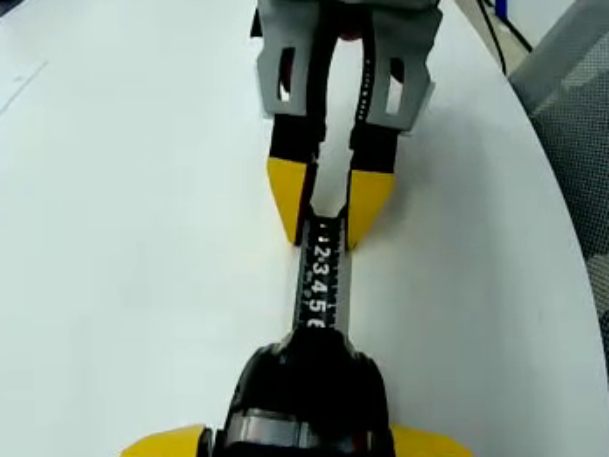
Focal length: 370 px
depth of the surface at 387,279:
19.6 cm.
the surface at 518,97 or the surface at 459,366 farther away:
The surface at 518,97.
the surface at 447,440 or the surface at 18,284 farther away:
The surface at 18,284.
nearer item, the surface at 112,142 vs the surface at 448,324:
The surface at 448,324.
